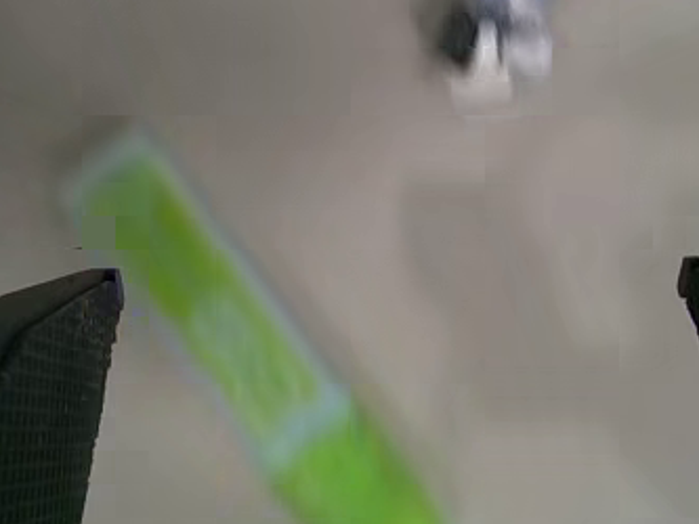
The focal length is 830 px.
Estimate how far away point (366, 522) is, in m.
0.19
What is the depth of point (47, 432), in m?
0.08
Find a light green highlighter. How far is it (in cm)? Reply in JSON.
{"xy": [347, 487], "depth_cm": 19.5}
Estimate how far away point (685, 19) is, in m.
0.21
